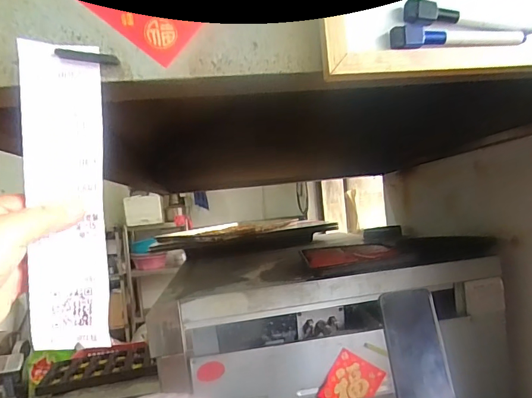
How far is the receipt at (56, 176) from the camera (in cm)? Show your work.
Edges: (58, 44), (72, 349)
Real span across the view ≈ 23.0 cm
Apparent span = √((72 − 58)² + (349 − 44)²) = 305 px
Focal length ≈ 420 px
Distance from the camera = focal length × real span / apparent span = 420 × 23.0 / 305 = 31.7 cm
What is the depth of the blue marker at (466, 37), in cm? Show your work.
Edges: (389, 36), (526, 36)
Real span across the view ≈ 11.3 cm
Apparent span = 526 − 389 = 137 px
Distance from the camera = focal length × real span / apparent span = 420 × 11.3 / 137 = 34.6 cm
